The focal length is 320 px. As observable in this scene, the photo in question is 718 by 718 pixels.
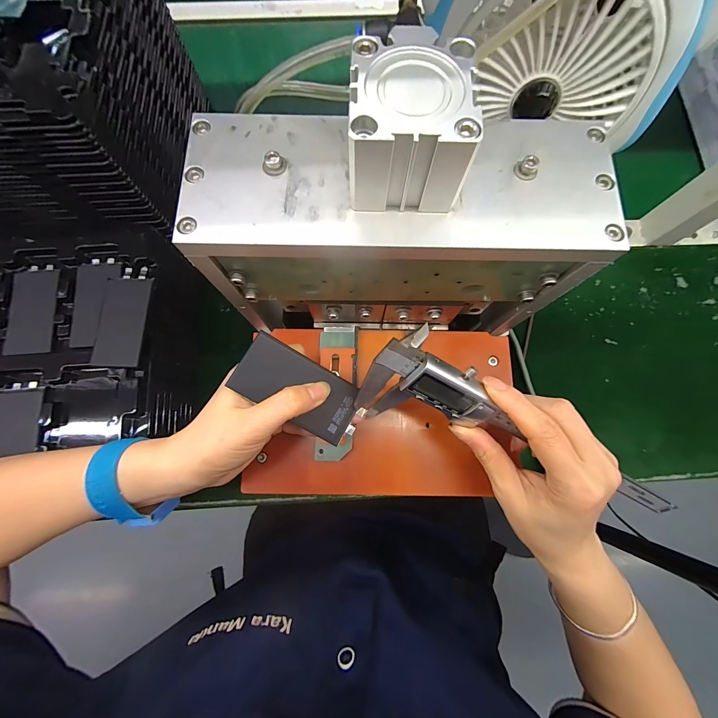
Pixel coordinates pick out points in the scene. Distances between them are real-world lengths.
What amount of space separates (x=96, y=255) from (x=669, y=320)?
0.667 m

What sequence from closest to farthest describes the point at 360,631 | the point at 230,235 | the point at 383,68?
the point at 383,68, the point at 230,235, the point at 360,631

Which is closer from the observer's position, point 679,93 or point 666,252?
point 666,252

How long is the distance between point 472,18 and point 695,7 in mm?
165

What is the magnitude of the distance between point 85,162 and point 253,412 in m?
0.293

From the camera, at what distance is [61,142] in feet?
0.866

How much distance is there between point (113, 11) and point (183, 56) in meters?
0.151

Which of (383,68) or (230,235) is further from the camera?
(230,235)

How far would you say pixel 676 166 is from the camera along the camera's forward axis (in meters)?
0.492

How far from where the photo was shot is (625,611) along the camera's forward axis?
8.97 inches

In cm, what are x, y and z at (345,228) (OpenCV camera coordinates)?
(-0.7, -6.5, 15.8)

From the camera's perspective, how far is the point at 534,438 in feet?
0.593

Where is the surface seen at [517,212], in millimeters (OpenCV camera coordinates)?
(80, -74, 160)

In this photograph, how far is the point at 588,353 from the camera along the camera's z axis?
0.399 metres

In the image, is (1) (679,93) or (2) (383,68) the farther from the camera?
(1) (679,93)

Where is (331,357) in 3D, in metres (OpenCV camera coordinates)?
(-0.023, -0.001, 0.269)

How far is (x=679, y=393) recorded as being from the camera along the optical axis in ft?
1.257

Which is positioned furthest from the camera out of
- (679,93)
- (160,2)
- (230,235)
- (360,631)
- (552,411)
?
(679,93)

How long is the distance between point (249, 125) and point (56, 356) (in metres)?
0.282

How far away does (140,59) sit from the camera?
1.062 ft

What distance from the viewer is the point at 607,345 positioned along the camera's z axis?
0.399m

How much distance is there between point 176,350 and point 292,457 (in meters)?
0.191

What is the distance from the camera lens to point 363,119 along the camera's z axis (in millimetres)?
121
